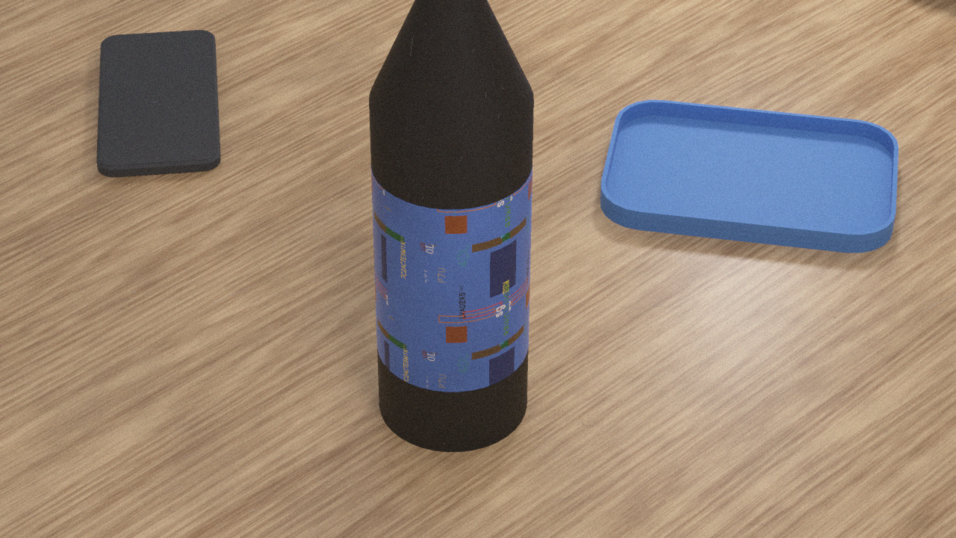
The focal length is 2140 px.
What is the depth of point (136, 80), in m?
1.322
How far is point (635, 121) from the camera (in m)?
1.298
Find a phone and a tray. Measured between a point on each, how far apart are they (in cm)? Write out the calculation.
Phone: pixel (157, 104), depth ≈ 130.1 cm
Tray: pixel (751, 175), depth ≈ 125.3 cm
Offset across the image ≈ 35.8 cm
Depth offset = 130.1 - 125.3 = 4.8 cm
Straight-line distance = √(offset across the image² + depth offset²) = √(35.8² + 4.8²) = 36.1 cm
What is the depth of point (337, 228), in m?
1.216
